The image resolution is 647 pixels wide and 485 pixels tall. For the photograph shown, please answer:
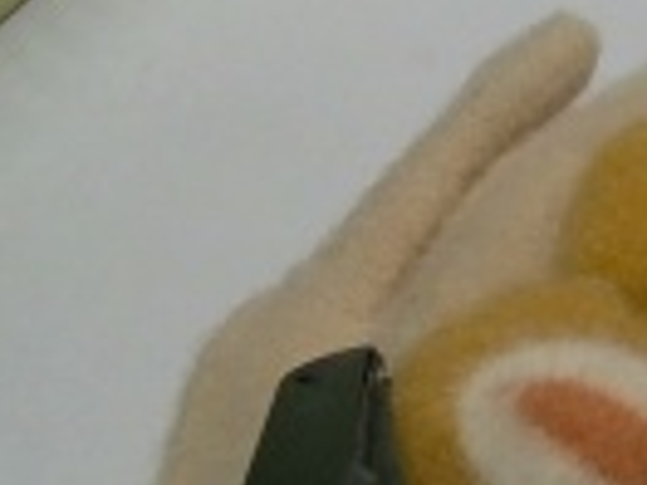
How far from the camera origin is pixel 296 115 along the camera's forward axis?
0.295 metres

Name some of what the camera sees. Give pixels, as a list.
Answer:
- cream glove (384, 271)

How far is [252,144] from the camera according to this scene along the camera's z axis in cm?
29.3

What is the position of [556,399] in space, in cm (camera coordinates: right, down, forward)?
(1.9, 1.3, 8.7)

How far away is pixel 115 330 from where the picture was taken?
0.860 feet

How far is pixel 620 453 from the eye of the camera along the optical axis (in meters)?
0.083

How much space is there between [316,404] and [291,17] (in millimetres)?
248

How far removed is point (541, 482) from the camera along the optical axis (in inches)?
3.28

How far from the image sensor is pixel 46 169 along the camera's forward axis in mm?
309

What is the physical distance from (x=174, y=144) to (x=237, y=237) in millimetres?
44

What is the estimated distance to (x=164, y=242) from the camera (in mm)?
277

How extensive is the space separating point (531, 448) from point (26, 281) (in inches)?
8.56

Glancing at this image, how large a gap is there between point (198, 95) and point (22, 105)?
57 mm

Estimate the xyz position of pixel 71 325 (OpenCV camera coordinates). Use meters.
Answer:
(-0.061, 0.021, 0.267)

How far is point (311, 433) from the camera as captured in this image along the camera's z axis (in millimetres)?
84
